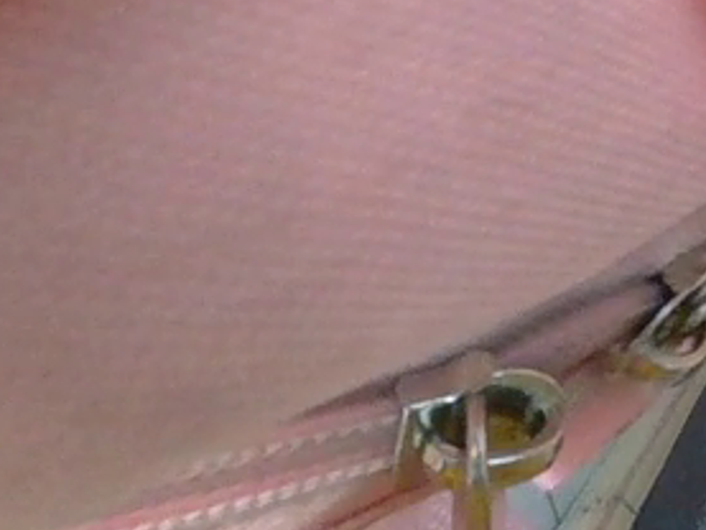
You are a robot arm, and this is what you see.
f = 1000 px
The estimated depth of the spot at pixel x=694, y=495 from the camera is 0.15 m.
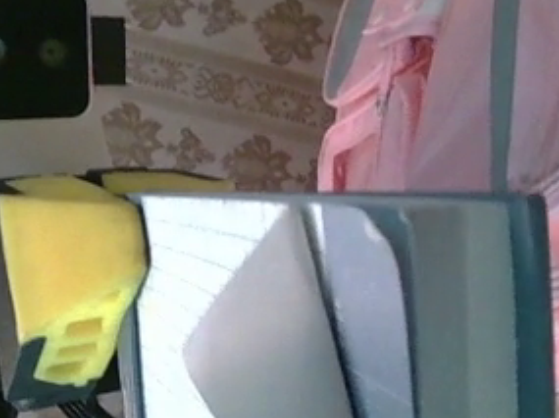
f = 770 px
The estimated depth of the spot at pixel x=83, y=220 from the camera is 0.17 m.
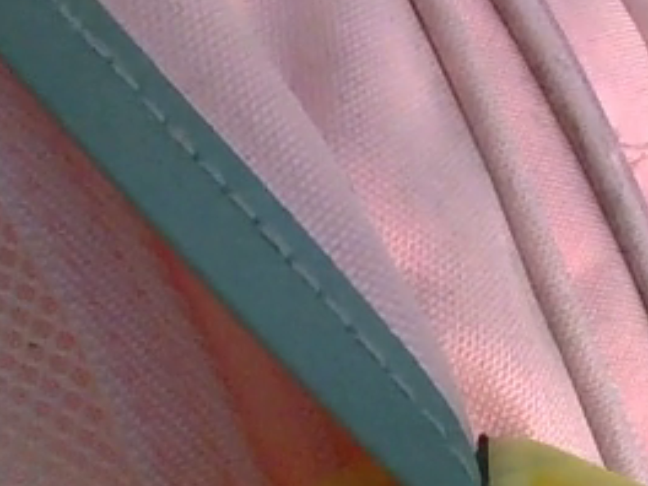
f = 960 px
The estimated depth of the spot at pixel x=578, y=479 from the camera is 0.08 m.
